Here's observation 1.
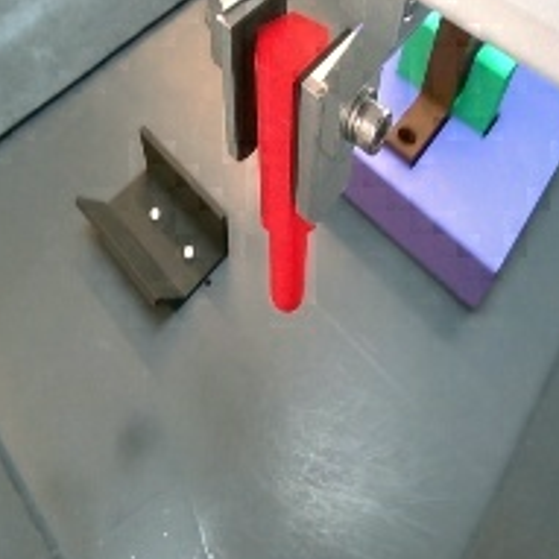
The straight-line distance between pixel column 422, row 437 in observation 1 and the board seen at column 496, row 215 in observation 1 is 6.3 in.
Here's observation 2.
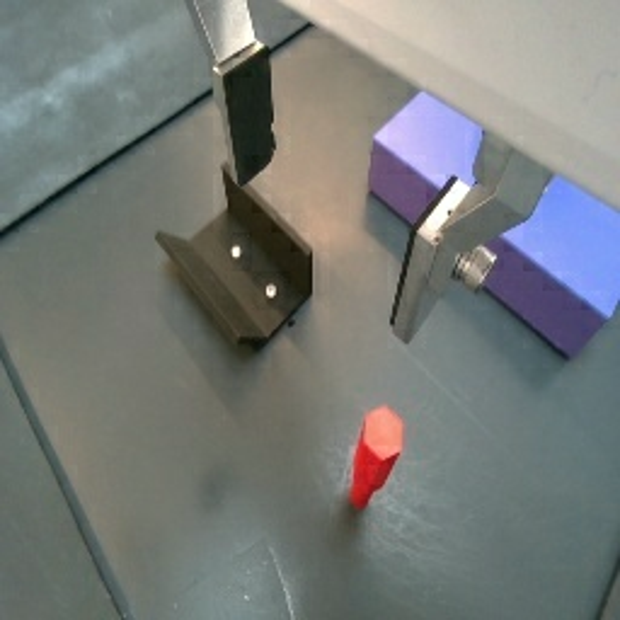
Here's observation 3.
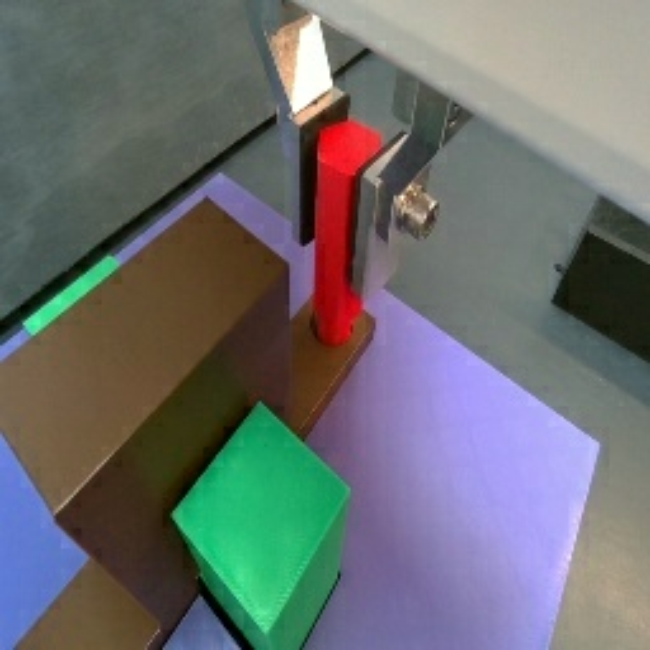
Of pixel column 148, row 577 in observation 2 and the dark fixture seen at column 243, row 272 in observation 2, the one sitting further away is the dark fixture seen at column 243, row 272 in observation 2.
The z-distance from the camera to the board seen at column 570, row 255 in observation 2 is 12.2 in.
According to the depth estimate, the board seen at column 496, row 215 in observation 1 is 16.0 in from the camera.
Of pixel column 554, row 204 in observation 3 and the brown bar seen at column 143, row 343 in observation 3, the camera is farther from pixel column 554, row 204 in observation 3.
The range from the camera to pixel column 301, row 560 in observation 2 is 10.5 in.
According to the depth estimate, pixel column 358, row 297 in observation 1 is 17.1 in from the camera.
